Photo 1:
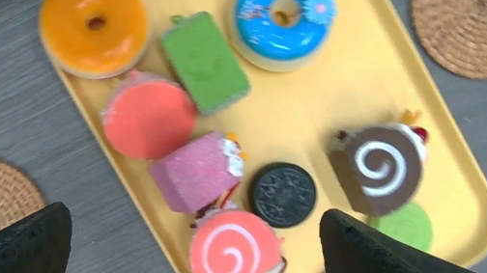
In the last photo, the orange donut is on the left.
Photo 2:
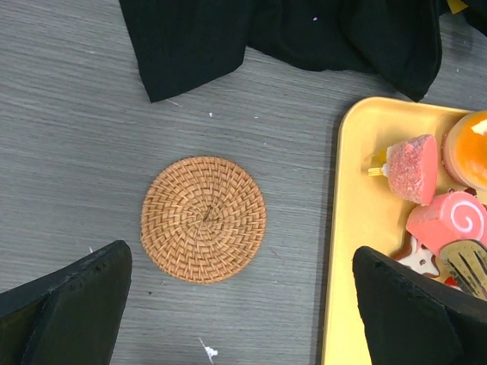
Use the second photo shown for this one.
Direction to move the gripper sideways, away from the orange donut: left.
